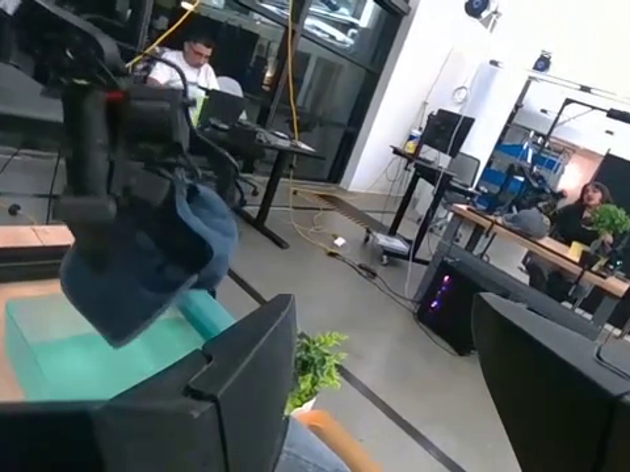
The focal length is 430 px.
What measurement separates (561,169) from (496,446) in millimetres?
3210

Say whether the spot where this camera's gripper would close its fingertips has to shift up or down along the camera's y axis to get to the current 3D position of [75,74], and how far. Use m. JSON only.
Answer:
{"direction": "up", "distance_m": 0.190}

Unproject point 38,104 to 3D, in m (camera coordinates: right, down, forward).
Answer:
(-0.692, -0.332, 1.131)

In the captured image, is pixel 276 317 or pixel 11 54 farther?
pixel 11 54

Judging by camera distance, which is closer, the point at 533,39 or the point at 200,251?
the point at 200,251

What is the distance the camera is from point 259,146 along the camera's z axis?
310.4 centimetres

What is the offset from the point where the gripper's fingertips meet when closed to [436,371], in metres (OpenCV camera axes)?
(0.763, 0.856, 2.580)

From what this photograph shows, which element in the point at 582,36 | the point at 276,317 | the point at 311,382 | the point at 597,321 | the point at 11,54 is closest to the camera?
the point at 276,317

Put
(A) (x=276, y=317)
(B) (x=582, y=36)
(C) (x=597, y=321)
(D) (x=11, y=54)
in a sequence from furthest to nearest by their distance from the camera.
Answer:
(B) (x=582, y=36) > (C) (x=597, y=321) > (D) (x=11, y=54) > (A) (x=276, y=317)

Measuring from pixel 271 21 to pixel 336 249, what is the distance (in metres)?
2.422

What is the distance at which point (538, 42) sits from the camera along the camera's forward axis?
490.2cm

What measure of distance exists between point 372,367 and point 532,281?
5.291 ft

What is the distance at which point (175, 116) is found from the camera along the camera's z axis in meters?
0.506

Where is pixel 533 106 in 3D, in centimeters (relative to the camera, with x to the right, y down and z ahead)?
(266.1, -157.7, 497.4)

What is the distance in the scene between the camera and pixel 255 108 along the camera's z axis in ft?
15.426

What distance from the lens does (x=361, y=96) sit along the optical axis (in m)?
5.773

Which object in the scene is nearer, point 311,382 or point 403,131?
point 311,382

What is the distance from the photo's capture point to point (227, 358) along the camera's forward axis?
71 millimetres

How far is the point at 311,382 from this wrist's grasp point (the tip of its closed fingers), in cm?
40.6

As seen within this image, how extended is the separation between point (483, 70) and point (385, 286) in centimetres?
338.7

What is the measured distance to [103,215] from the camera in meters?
0.473

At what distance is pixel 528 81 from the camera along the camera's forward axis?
4.936 metres

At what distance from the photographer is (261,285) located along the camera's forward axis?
2944 millimetres

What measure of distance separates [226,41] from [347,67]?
176.1 centimetres

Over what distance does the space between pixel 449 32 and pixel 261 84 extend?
2.574 m

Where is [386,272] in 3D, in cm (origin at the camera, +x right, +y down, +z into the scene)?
(67.7, 33.8, 397.6)

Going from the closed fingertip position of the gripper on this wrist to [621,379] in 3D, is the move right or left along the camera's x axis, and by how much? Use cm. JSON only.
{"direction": "right", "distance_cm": 2.5}
